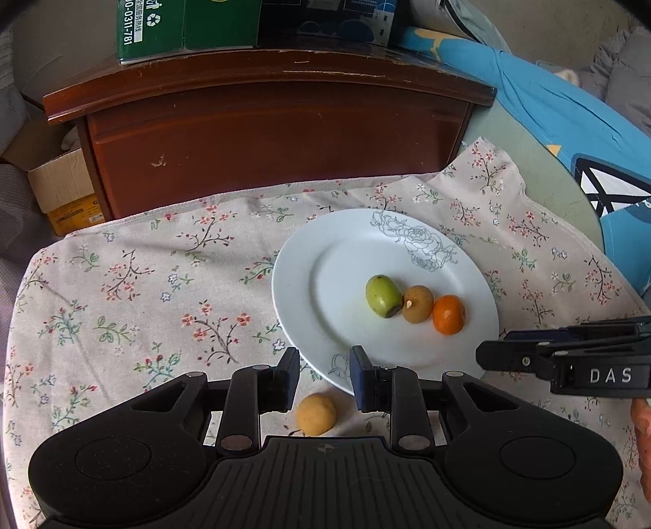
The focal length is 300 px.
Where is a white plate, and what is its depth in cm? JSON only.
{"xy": [324, 267], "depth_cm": 26.6}
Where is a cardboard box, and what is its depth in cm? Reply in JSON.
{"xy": [80, 212], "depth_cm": 32.8}
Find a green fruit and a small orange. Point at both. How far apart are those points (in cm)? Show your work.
Green fruit: pixel (383, 294), depth ≈ 22.9 cm
Small orange: pixel (448, 313), depth ≈ 22.1 cm
Difference in the image plane ≈ 5.3 cm
Depth difference = 22.9 - 22.1 = 0.8 cm
Straight-line distance = sqrt(difference in the image plane^2 + depth difference^2) = sqrt(5.3^2 + 0.8^2) = 5.4 cm
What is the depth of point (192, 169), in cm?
25.5
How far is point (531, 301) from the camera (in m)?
0.286
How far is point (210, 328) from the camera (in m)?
0.219
